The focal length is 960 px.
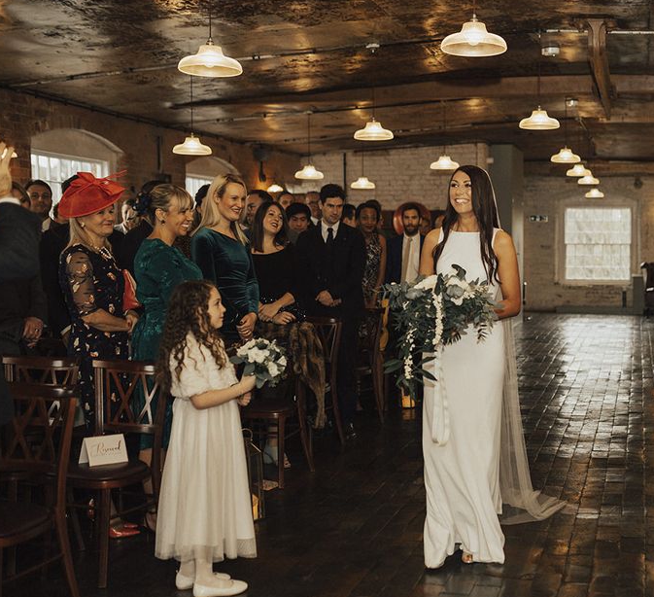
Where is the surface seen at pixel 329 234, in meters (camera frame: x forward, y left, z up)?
(7.34, -0.02, 0.49)

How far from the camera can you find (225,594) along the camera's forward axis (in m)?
3.89

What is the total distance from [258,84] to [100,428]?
776 centimetres

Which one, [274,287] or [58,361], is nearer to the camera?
[58,361]

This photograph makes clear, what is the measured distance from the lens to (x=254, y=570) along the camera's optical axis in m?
4.23

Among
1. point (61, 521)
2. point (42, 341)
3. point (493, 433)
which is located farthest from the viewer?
point (42, 341)

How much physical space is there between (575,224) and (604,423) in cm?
1664

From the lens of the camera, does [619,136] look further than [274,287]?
Yes

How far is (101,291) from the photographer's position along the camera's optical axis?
4728mm

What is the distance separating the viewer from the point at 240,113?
13635 mm

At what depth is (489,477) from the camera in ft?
14.0

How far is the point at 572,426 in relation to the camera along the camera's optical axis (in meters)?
7.72

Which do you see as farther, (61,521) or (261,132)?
(261,132)

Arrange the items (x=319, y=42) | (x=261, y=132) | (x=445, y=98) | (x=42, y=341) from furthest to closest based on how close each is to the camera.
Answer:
(x=261, y=132) > (x=445, y=98) > (x=319, y=42) > (x=42, y=341)

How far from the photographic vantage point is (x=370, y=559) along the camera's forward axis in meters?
4.39

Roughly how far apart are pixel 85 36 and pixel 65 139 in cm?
389

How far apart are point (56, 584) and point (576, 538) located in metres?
2.47

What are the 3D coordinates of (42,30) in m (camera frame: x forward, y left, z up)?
(8.42, 2.49, 2.34)

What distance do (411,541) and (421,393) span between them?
4220mm

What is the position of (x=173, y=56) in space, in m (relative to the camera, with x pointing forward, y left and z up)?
(9.74, 1.56, 2.45)

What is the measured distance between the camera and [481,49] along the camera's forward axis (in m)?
6.27

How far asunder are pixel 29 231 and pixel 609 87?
9739mm

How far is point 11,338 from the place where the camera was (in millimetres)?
5288
